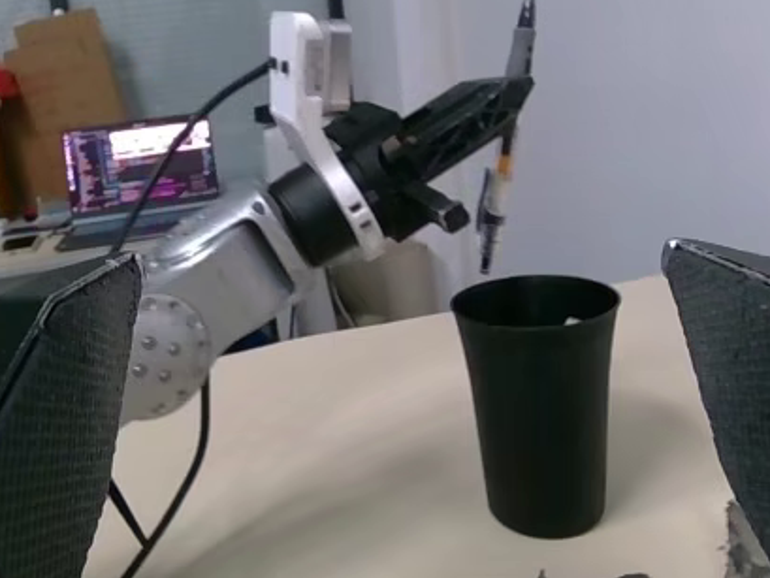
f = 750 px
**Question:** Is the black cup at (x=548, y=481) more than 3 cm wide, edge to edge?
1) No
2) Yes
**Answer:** 2

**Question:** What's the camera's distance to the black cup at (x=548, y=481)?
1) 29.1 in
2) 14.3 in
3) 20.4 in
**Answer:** 2

